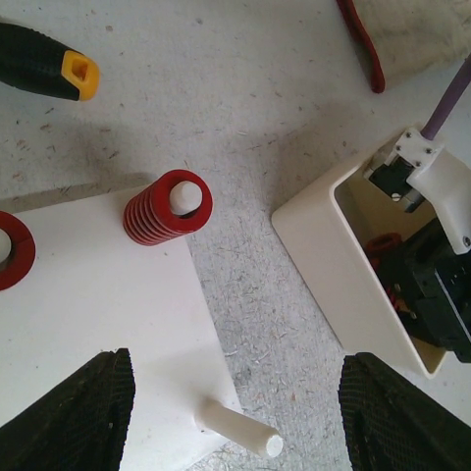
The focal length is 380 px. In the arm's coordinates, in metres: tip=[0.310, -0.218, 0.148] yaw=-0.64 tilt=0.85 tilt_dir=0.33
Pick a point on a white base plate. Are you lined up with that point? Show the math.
White base plate: pixel (85, 304)
Where the gripper would land, going straight down: (107, 349)
Offset right in the image ≈ -0.016 m
Offset up in the image ≈ 0.023 m
Image right, in the arm's axes = (cos(yaw), sin(yaw)) = (cos(-0.64), sin(-0.64)) = (0.802, -0.597)
Image up, in the arm's axes = (-sin(yaw), cos(yaw)) = (0.597, 0.802)
Move = offset right × image right + offset up × image up = -0.016 × (0.802, -0.597) + 0.023 × (0.597, 0.802) = (0.001, 0.028) m
New position = tip + move = (0.310, -0.218) + (0.001, 0.028) = (0.311, -0.190) m
Length of the move = √(0.001² + 0.028²) = 0.028 m
Lined up (within 0.02 m)? 0.028 ≥ 0.02, so no
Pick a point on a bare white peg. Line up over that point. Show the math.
Bare white peg: pixel (239, 428)
Where the gripper would land, going straight down: (107, 349)
Offset right in the image ≈ 0.052 m
Offset up in the image ≈ -0.037 m
Image right, in the arm's axes = (cos(yaw), sin(yaw)) = (cos(-0.64), sin(-0.64)) = (0.802, -0.597)
Image up, in the arm's axes = (-sin(yaw), cos(yaw)) = (0.597, 0.802)
Move = offset right × image right + offset up × image up = 0.052 × (0.802, -0.597) + (-0.037) × (0.597, 0.802) = (0.020, -0.061) m
New position = tip + move = (0.310, -0.218) + (0.020, -0.061) = (0.330, -0.279) m
Length of the move = √(0.020² + (-0.061)²) = 0.064 m
Lined up to begin with (within 0.02 m)? 0.064 ≥ 0.02, so no
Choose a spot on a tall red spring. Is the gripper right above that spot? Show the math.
Tall red spring: pixel (168, 208)
Where the gripper would land, going straight down: (107, 349)
Offset right in the image ≈ 0.006 m
Offset up in the image ≈ 0.063 m
Image right, in the arm's axes = (cos(yaw), sin(yaw)) = (cos(-0.64), sin(-0.64)) = (0.802, -0.597)
Image up, in the arm's axes = (-sin(yaw), cos(yaw)) = (0.597, 0.802)
Move = offset right × image right + offset up × image up = 0.006 × (0.802, -0.597) + 0.063 × (0.597, 0.802) = (0.042, 0.047) m
New position = tip + move = (0.310, -0.218) + (0.042, 0.047) = (0.352, -0.171) m
Length of the move = √(0.042² + 0.047²) = 0.063 m
Lined up (within 0.02 m)? 0.063 ≥ 0.02, so no
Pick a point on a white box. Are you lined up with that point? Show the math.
White box: pixel (350, 265)
Where the gripper would land, going straight down: (107, 349)
Offset right in the image ≈ 0.134 m
Offset up in the image ≈ 0.050 m
Image right, in the arm's axes = (cos(yaw), sin(yaw)) = (cos(-0.64), sin(-0.64)) = (0.802, -0.597)
Image up, in the arm's axes = (-sin(yaw), cos(yaw)) = (0.597, 0.802)
Move = offset right × image right + offset up × image up = 0.134 × (0.802, -0.597) + 0.050 × (0.597, 0.802) = (0.137, -0.040) m
New position = tip + move = (0.310, -0.218) + (0.137, -0.040) = (0.447, -0.258) m
Length of the move = √(0.137² + (-0.040)²) = 0.143 m
Lined up (within 0.02 m)? 0.143 ≥ 0.02, so no
